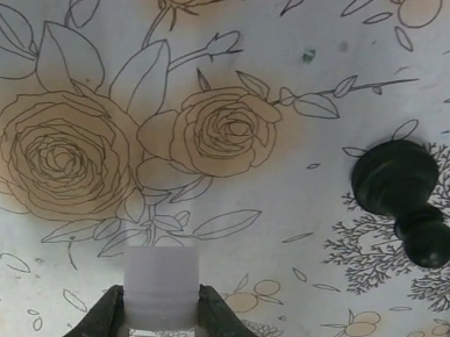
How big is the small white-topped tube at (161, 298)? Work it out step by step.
Physical size ≈ 2.2 cm
Edge pixels: (161, 246), (161, 330)
Size in the image = 330 - 246 = 84 px
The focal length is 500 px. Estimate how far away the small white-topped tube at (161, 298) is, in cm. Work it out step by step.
Depth = focal length * physical size / size in the image = 500 * 2.2 / 84 = 13.1 cm
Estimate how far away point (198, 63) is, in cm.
11.2
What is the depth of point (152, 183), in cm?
13.5
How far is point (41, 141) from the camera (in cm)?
12.6
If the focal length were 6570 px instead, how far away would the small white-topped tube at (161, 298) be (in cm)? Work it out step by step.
Depth = focal length * physical size / size in the image = 6570 * 2.2 / 84 = 172.1 cm
